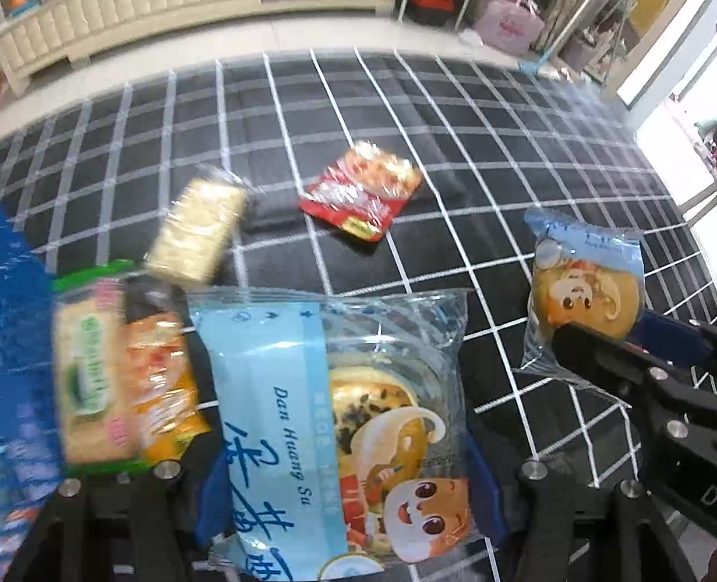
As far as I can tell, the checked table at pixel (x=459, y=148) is 11.8 inches from the camera.
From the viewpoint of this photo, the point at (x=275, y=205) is 9.6 inches away.
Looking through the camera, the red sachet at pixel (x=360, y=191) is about 10.0 inches away.
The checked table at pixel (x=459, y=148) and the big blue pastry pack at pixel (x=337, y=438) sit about 11.4 inches from each other.
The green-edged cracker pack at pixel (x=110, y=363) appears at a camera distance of 6.6 inches.
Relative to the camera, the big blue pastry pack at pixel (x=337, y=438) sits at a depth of 3.4 inches.
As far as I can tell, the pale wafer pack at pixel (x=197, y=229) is 8.2 inches from the camera.
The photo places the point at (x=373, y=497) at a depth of 3.3 inches.
